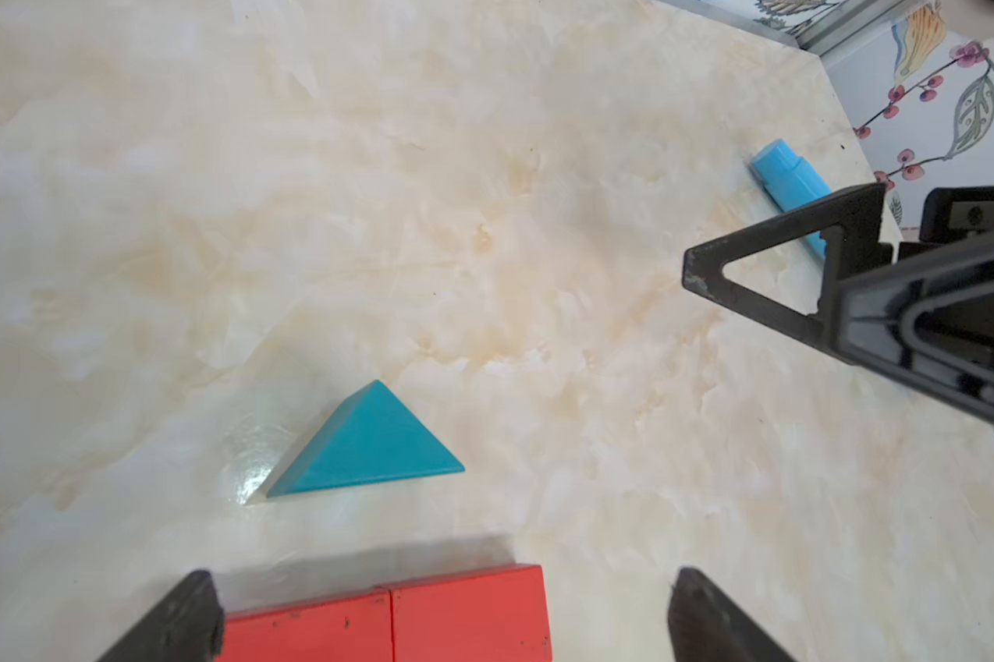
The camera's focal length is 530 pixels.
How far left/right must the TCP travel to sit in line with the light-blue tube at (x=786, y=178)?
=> Just about 25.6 cm to the right.
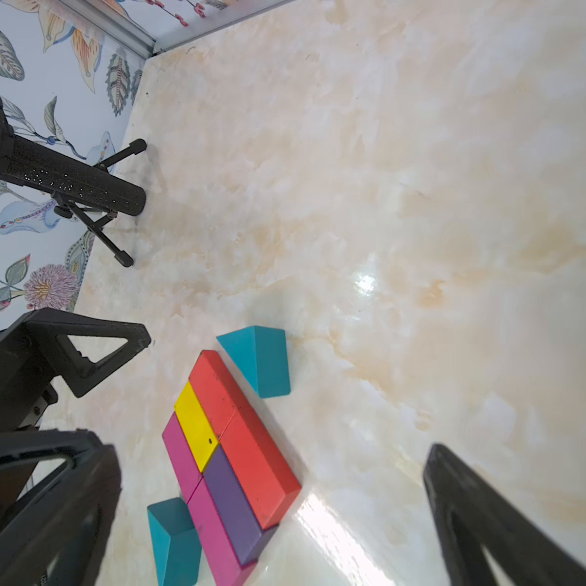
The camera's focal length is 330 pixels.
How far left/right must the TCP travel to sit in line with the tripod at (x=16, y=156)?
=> Just about 25.2 cm to the left.
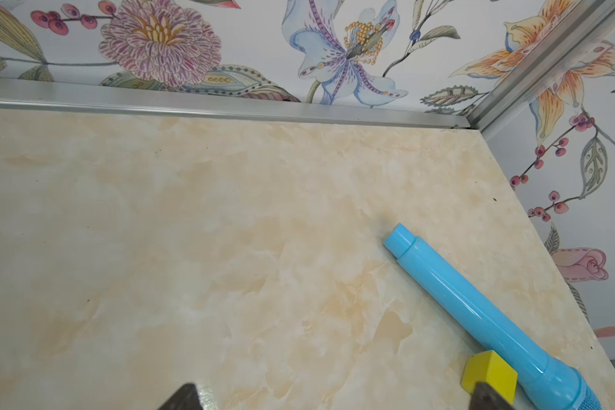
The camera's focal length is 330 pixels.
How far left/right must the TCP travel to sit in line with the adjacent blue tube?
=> Just about 12.8 cm to the right.
